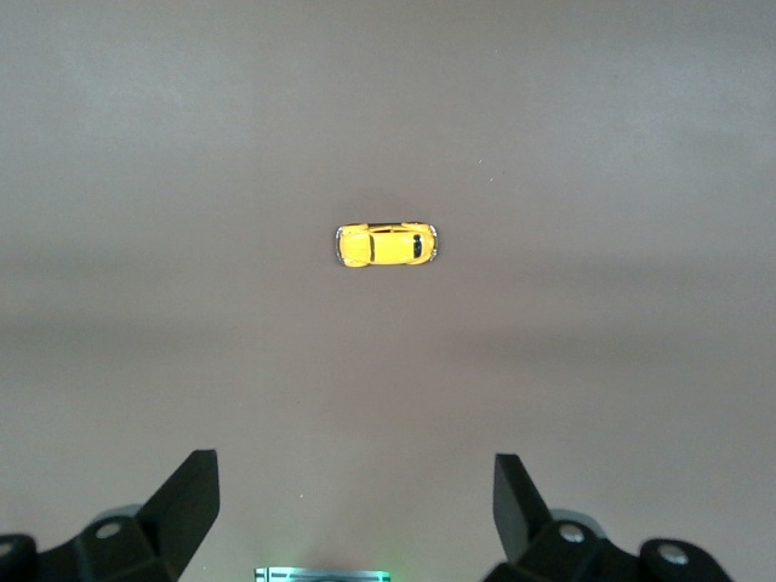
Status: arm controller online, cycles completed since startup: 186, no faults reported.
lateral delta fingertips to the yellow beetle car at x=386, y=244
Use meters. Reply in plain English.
Measured left/right from the fingertips, the yellow beetle car at x=386, y=244 sits 0.009 m right.
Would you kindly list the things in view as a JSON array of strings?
["yellow toy car", "left black gripper finger", "right black gripper finger", "teal glowing strip at the bottom edge", "plain grey surface"]
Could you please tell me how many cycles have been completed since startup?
186 cycles
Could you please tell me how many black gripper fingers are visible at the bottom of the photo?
There are two black gripper fingers visible.
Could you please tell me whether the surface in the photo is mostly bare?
Yes, the surface is mostly bare.
